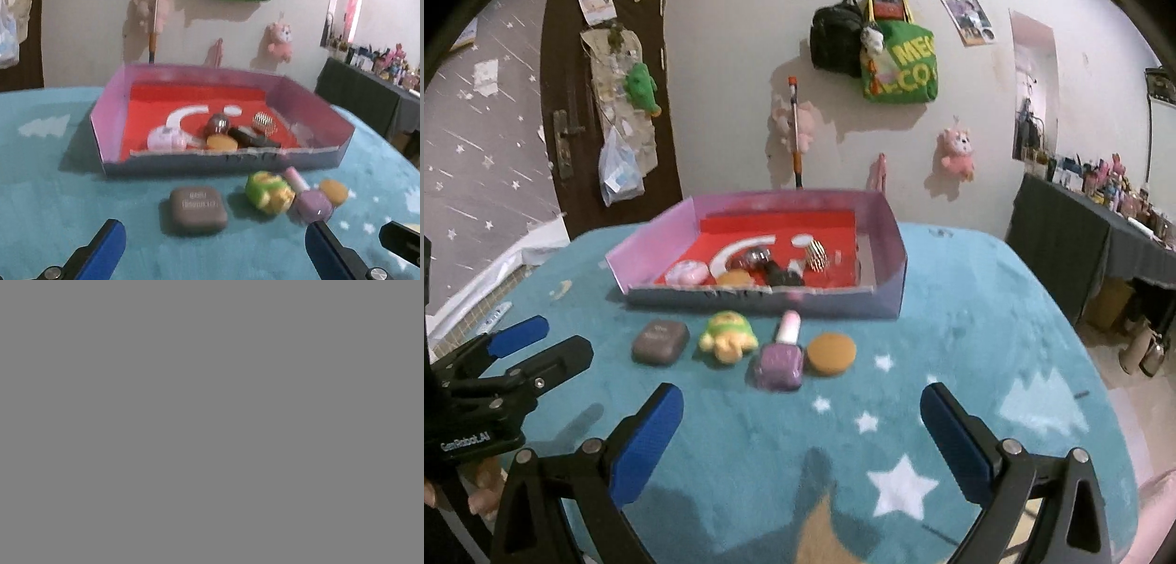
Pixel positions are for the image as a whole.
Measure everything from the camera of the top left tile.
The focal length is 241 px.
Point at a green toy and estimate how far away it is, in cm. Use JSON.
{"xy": [269, 192], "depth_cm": 21.3}
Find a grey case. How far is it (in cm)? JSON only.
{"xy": [199, 211], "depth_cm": 19.7}
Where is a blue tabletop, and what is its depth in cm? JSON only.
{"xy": [21, 220], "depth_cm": 16.6}
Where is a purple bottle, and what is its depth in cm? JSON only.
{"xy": [312, 205], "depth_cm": 22.1}
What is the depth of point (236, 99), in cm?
44.6
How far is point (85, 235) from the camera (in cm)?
17.4
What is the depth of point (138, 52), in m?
1.23
